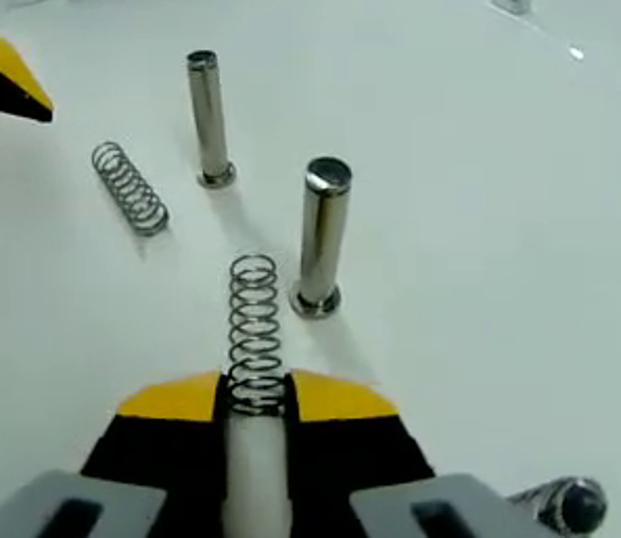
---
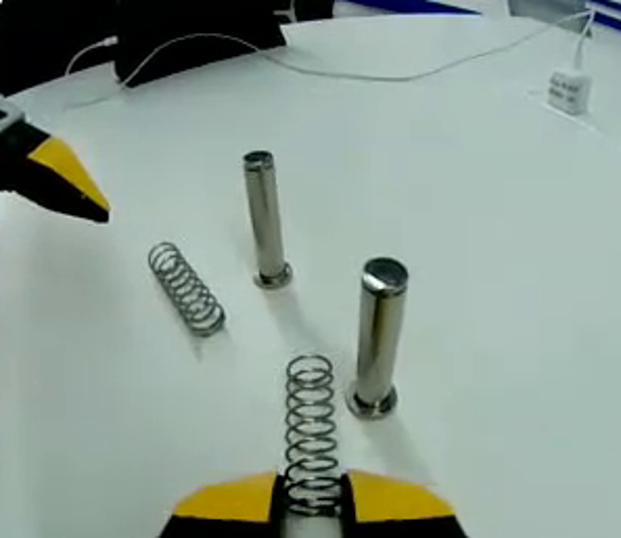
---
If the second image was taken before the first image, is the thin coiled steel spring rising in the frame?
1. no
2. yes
2
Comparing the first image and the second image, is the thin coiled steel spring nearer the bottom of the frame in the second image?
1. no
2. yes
2
